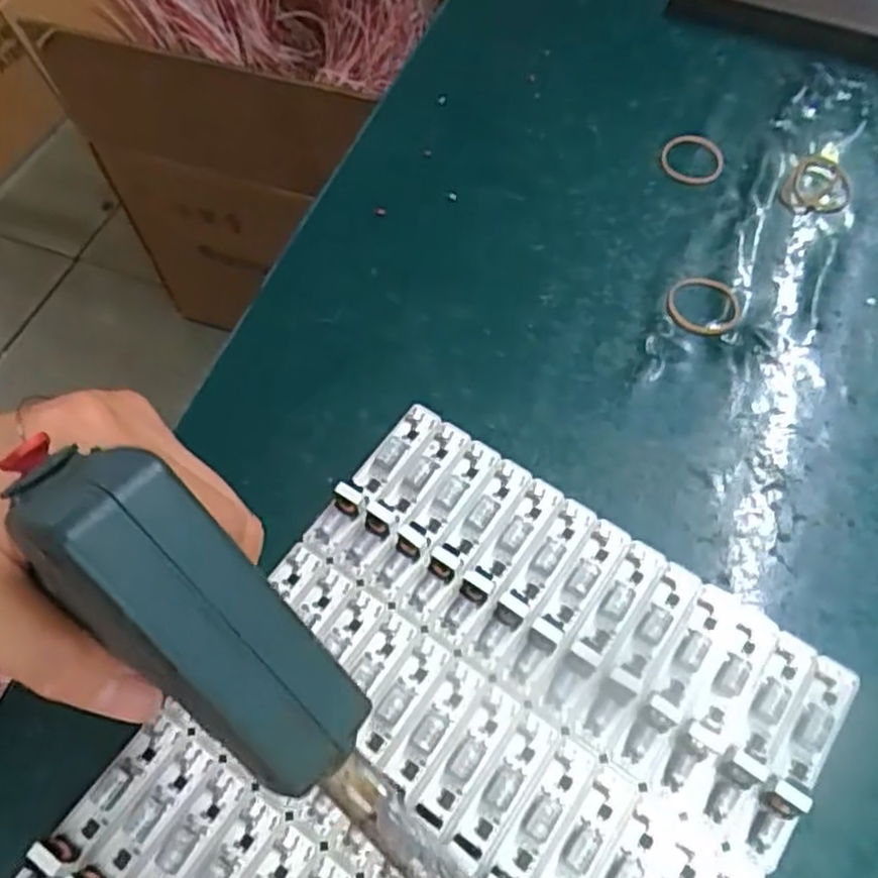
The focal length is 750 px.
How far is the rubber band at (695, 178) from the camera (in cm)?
38.0
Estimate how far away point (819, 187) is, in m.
0.360
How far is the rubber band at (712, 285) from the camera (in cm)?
33.8
